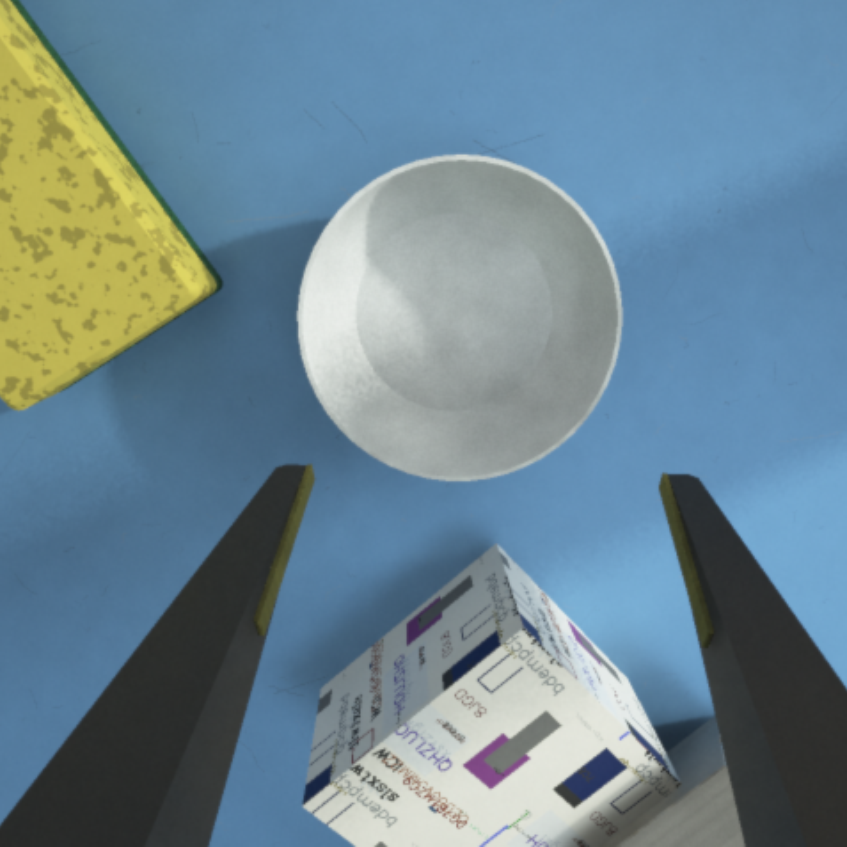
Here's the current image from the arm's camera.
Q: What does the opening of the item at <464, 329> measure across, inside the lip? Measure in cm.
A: about 7.9 cm
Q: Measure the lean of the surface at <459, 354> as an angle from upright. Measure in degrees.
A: about 90°
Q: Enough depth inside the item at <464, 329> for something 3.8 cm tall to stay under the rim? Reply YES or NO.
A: NO
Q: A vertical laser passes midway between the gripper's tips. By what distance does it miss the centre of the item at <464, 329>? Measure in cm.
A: about 3.0 cm
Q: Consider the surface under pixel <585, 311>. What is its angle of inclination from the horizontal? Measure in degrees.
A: about 59°
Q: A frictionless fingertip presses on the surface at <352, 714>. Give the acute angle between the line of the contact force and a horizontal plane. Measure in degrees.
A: about 0°
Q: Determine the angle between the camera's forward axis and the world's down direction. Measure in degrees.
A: about 17°
